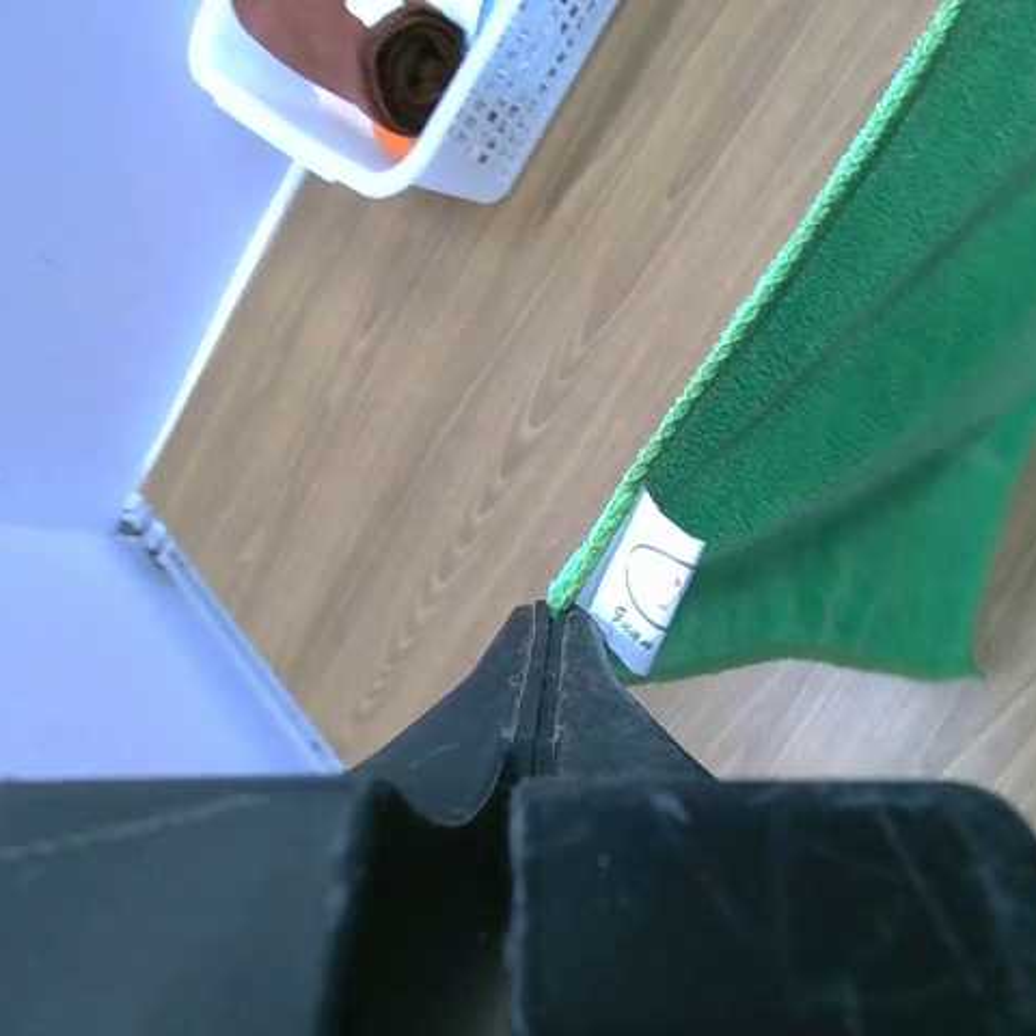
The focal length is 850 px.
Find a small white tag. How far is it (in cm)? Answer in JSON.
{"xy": [635, 592], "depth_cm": 14.3}
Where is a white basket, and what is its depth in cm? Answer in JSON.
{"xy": [506, 91], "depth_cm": 46.7}
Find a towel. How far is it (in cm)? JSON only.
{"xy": [391, 65], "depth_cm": 45.4}
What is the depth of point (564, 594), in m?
0.142
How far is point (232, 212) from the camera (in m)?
0.652
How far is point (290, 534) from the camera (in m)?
0.607
